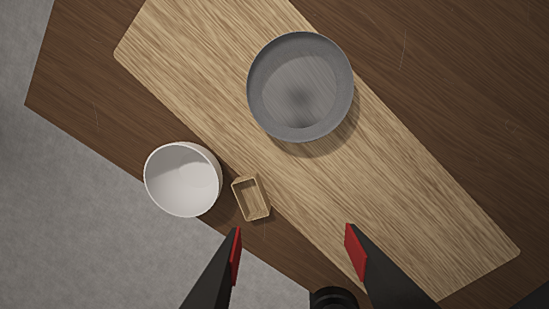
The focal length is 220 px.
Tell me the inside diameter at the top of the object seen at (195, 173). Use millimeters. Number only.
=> 110
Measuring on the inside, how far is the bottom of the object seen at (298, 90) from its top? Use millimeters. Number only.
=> 41
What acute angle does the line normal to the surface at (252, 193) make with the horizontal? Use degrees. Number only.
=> 90
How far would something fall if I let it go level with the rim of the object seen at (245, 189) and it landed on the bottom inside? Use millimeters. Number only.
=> 25
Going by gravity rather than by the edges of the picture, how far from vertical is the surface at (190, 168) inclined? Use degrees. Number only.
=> 90
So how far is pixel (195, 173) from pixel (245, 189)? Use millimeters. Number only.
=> 90
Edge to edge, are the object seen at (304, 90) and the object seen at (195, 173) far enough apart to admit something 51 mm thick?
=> yep
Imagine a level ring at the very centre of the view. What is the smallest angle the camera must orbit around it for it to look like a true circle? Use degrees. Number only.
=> 16
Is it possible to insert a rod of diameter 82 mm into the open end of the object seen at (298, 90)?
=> yep
